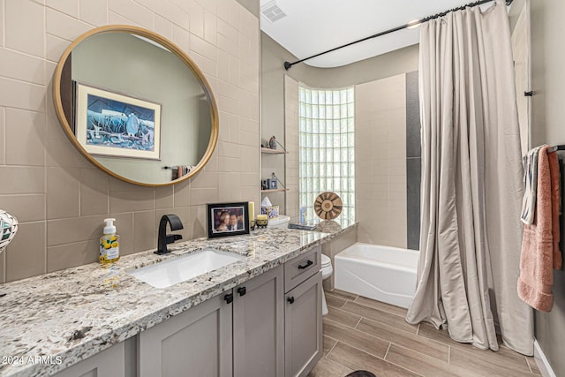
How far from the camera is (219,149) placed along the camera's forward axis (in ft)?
5.03

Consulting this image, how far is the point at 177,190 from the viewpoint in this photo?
1.31 meters

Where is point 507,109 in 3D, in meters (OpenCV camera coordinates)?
(1.57, -0.55, 1.74)

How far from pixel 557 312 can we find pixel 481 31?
1921 mm

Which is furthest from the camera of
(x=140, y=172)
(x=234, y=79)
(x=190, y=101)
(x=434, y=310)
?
(x=434, y=310)

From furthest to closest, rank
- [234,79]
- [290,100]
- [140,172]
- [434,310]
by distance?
[290,100] > [434,310] > [234,79] > [140,172]

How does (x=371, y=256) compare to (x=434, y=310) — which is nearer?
(x=434, y=310)

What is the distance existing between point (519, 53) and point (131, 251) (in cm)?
293

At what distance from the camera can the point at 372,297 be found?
2459 millimetres

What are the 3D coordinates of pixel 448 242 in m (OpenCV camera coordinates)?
(1.28, 0.42, 1.92)

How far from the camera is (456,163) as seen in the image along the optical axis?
6.40ft

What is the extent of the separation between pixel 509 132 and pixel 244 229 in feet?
6.28

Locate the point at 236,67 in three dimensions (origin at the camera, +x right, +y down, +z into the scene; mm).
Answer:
(-307, -800, 1644)

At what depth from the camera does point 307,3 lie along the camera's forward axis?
2.11 meters

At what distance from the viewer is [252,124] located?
1.78 m

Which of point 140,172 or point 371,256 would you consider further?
point 371,256

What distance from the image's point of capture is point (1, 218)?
2.13 feet

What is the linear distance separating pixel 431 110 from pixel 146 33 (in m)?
2.05

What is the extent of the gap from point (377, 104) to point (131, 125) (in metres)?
2.77

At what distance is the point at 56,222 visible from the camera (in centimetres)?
91

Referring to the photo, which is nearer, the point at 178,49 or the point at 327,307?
the point at 178,49

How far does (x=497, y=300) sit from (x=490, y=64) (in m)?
1.73

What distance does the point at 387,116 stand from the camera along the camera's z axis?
2984 mm
